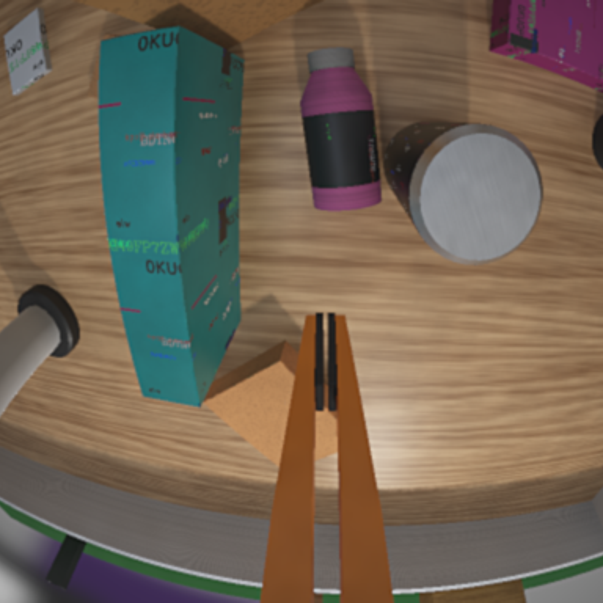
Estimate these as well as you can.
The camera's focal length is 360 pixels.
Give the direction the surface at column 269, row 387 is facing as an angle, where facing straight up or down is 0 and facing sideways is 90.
0 deg
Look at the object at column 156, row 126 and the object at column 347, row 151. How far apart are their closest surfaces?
1.8 inches
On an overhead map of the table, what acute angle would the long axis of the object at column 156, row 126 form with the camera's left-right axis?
87 deg
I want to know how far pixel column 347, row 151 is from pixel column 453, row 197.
3.5 inches
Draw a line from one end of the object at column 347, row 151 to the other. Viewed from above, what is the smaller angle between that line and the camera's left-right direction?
81 deg
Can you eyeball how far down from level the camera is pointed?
61 deg
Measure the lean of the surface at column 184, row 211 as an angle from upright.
1 deg
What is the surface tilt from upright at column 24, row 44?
90 deg
